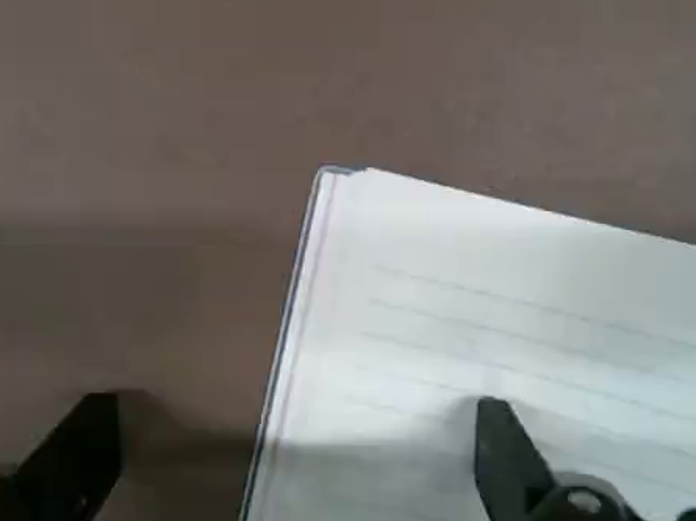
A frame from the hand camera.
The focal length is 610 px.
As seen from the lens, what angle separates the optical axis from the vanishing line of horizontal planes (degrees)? 85°.
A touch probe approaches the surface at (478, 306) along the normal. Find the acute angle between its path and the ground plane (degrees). 88°.
